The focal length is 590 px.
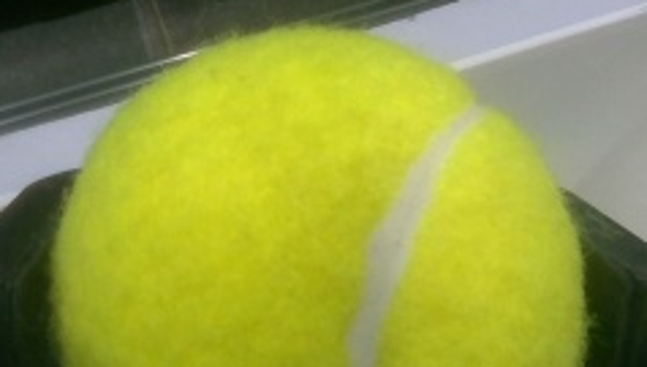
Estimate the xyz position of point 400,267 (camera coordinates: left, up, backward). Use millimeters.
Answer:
(-7, -8, -59)

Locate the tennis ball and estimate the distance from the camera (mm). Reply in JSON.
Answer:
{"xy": [319, 270], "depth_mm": 58}

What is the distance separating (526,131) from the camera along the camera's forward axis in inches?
6.97

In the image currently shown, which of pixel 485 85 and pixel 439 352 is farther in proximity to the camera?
pixel 485 85

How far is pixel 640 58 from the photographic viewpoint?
170 mm

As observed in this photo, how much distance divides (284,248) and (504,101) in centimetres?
12.0

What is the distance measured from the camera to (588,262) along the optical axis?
84mm

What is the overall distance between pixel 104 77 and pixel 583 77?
1.147 m

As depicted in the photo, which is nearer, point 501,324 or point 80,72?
point 501,324

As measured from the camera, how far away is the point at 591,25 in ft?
0.509

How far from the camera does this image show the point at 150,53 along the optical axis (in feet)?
4.029

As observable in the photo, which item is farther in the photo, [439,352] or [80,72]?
[80,72]

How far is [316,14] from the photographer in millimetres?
1345

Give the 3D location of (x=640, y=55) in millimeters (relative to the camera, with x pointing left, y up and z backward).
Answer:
(-83, 34, -169)

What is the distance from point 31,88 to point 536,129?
118.3 cm

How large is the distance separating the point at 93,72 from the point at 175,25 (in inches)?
8.50

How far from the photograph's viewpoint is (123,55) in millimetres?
1212

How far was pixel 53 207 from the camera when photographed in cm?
8.1
